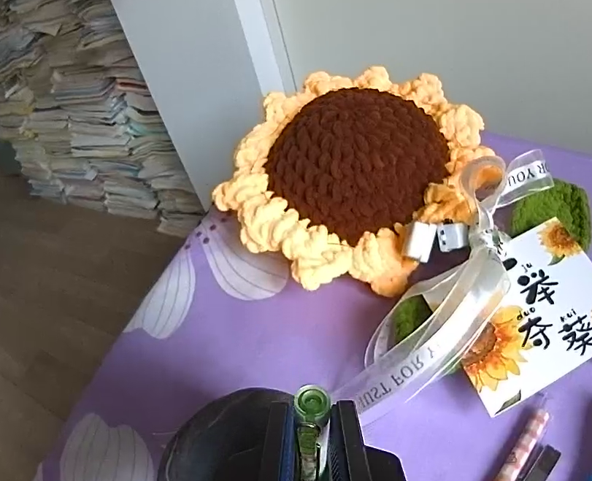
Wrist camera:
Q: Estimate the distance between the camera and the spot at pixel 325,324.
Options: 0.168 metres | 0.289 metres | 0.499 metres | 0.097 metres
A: 0.289 metres
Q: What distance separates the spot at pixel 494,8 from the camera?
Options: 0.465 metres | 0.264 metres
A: 0.465 metres
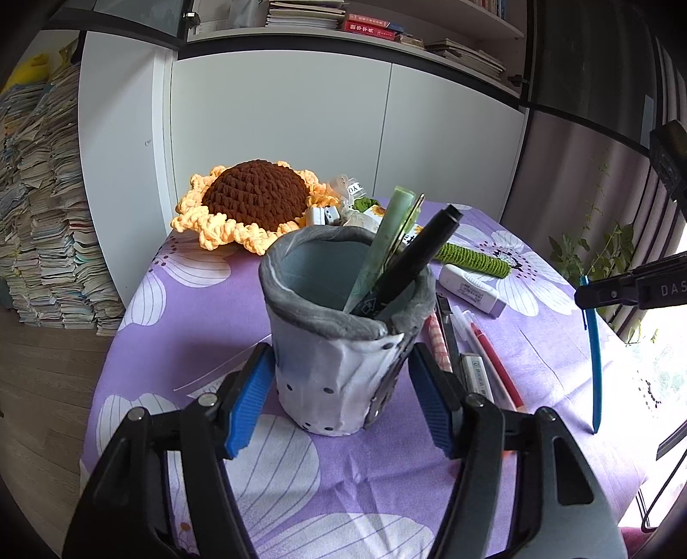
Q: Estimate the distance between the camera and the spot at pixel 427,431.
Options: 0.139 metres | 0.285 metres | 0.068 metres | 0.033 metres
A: 0.139 metres
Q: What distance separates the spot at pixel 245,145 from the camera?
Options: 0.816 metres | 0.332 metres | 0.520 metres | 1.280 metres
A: 0.520 metres
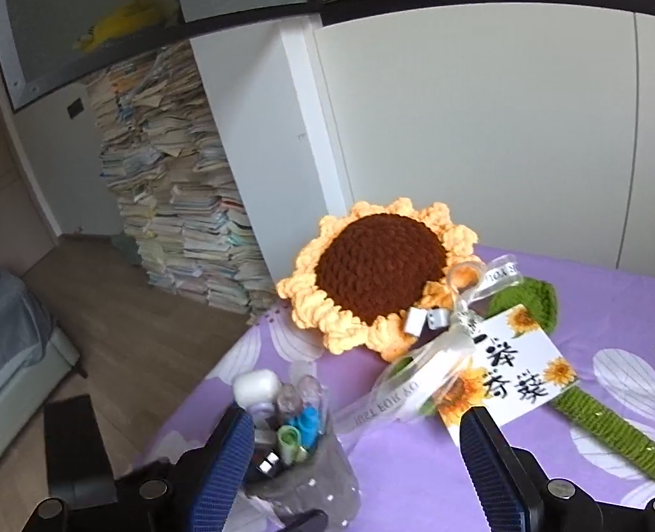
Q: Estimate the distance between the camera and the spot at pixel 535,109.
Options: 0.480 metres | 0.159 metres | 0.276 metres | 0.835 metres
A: 0.480 metres
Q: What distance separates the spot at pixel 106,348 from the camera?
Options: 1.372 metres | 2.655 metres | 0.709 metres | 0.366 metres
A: 1.372 metres
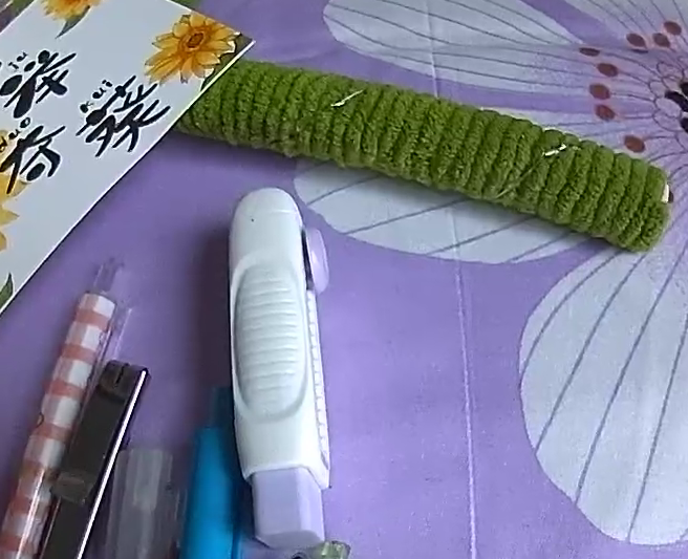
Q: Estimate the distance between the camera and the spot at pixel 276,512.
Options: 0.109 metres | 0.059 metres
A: 0.109 metres
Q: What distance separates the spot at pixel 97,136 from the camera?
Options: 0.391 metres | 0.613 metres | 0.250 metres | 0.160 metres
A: 0.160 metres
